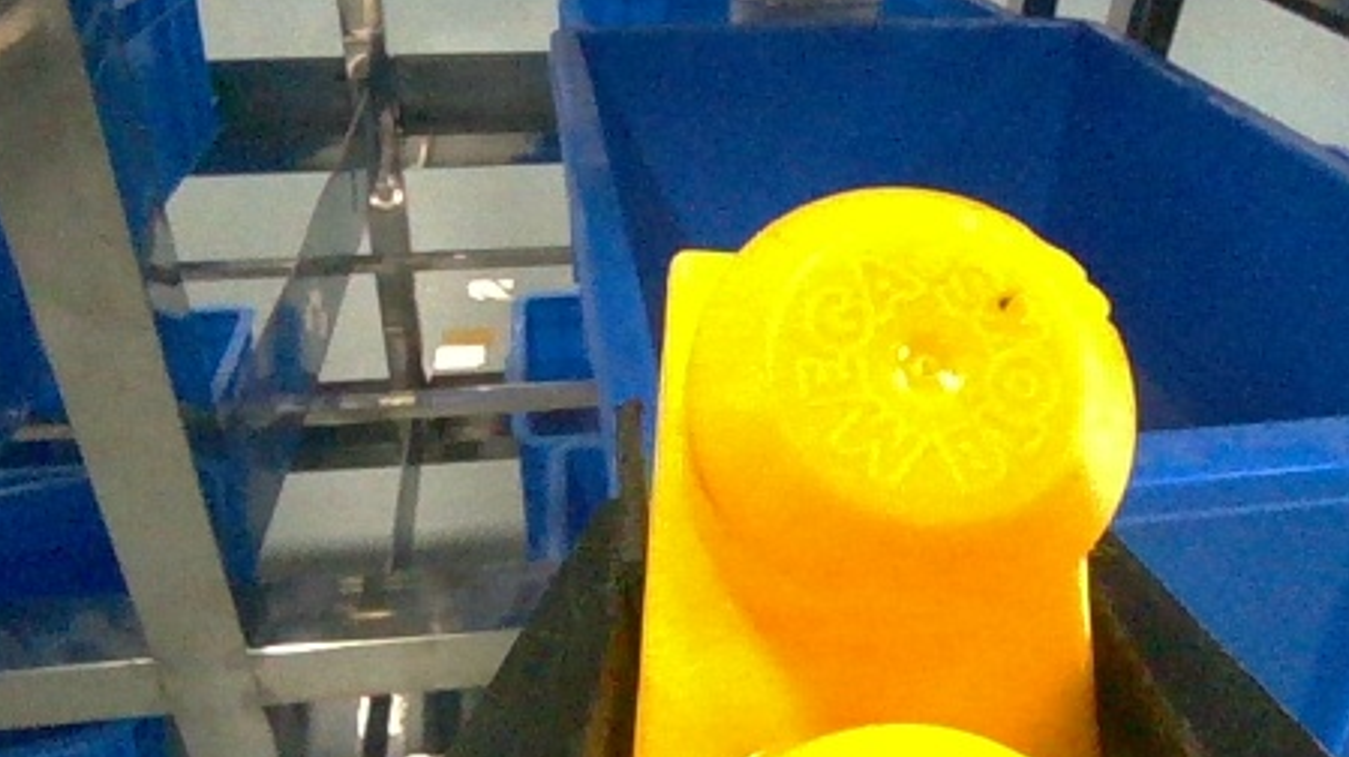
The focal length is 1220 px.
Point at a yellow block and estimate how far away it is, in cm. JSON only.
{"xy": [896, 428], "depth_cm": 6.8}
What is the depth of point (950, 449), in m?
0.068
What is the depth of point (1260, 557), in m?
0.372
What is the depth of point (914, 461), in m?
0.067
